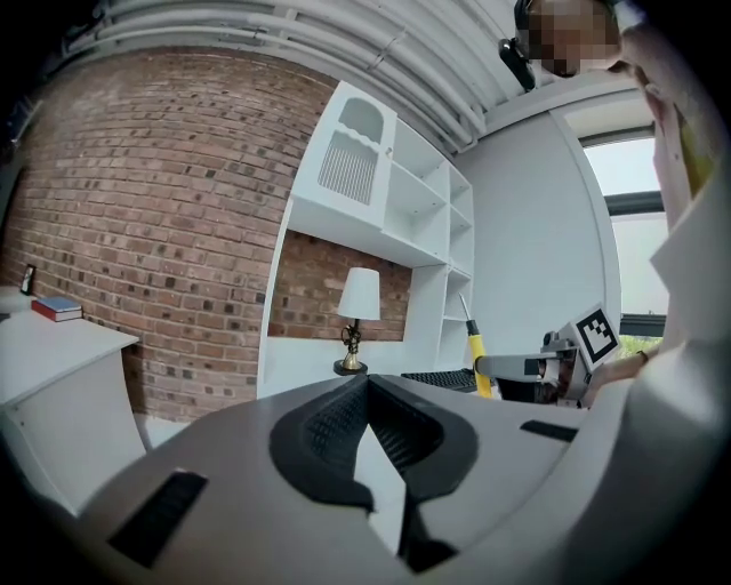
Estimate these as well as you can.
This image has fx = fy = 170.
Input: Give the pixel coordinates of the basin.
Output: Not in this picture
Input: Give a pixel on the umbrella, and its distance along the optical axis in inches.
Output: Not in this picture
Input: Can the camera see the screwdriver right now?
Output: Yes
